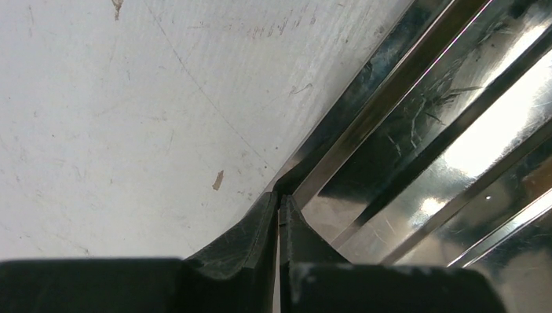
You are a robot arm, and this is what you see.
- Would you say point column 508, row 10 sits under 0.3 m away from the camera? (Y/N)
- Y
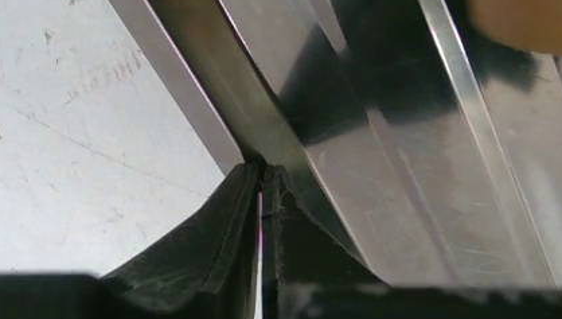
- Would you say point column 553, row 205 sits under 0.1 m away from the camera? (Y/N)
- N
